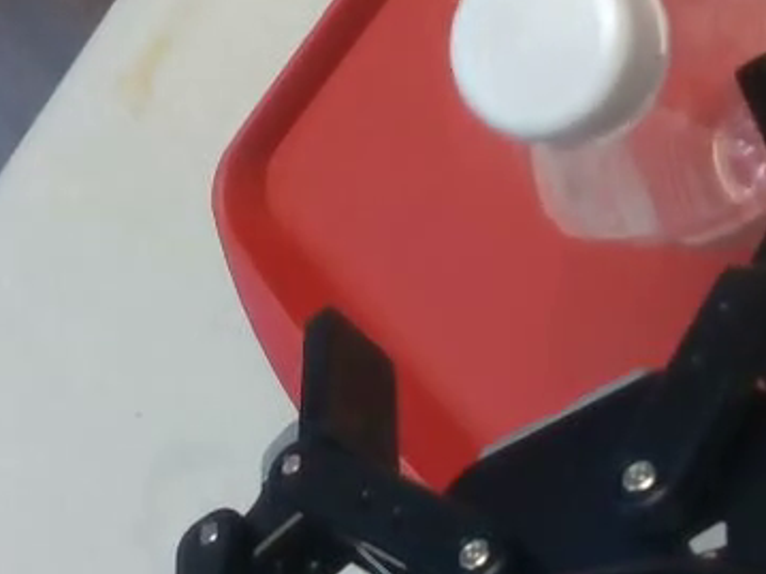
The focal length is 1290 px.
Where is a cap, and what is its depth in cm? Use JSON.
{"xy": [557, 24], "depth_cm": 20.3}
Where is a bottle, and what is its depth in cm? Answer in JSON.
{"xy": [600, 43], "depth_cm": 20.1}
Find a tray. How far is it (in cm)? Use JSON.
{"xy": [370, 199], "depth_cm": 48.1}
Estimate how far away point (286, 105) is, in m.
0.48
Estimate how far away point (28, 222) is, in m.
0.56
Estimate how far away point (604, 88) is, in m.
0.20
